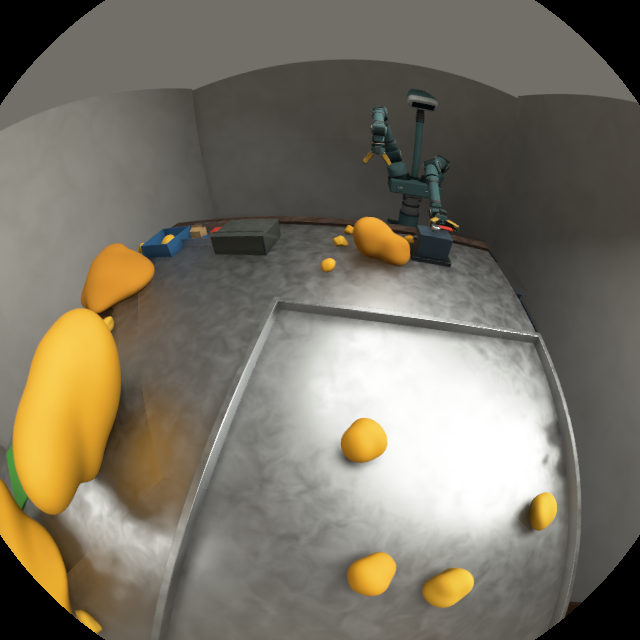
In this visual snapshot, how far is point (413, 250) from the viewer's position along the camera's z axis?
964mm

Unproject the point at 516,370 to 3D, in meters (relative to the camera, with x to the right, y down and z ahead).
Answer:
(0.605, 0.156, 0.524)

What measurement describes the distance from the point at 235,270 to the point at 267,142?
108.59 inches

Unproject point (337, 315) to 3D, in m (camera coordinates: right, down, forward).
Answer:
(0.053, -0.014, 0.697)

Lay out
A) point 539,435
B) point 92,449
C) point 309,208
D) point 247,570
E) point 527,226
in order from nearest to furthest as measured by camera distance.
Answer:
point 247,570 < point 92,449 < point 539,435 < point 527,226 < point 309,208

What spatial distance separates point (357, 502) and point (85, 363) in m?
0.653

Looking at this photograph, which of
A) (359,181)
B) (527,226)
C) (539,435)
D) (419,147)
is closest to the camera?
(539,435)

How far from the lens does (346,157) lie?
2.510 meters

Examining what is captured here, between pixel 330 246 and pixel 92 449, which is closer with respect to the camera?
pixel 92 449

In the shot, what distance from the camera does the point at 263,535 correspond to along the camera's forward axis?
29.9cm

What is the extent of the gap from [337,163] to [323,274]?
257.6 cm

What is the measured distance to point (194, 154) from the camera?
2448 millimetres

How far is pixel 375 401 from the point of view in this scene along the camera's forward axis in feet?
1.663

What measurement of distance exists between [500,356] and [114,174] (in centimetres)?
324.7

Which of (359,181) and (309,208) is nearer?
(359,181)

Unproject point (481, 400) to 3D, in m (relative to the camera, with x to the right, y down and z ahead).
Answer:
(0.420, 0.210, 0.478)

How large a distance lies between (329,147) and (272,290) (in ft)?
8.890

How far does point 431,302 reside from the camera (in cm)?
75.1

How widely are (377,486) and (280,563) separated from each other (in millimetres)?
252

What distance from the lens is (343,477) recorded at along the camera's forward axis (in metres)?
0.389

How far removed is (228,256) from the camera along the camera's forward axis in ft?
3.300

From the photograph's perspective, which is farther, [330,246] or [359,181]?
[359,181]

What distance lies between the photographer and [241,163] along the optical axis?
2756mm
